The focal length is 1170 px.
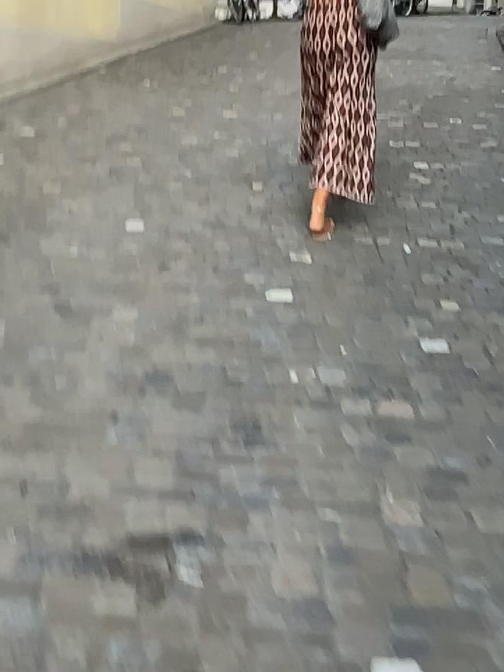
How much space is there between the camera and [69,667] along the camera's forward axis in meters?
2.18

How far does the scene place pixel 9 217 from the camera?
4.74 meters

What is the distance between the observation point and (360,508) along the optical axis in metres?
2.82

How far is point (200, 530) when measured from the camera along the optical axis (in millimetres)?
2644

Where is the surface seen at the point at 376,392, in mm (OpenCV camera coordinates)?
(369, 166, 3522)

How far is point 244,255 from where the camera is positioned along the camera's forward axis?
462 centimetres

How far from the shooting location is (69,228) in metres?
4.70

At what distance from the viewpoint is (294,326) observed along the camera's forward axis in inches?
158

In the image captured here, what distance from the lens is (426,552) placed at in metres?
2.67

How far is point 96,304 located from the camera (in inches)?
160

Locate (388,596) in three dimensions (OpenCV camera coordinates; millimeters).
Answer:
(277, 530, 2487)
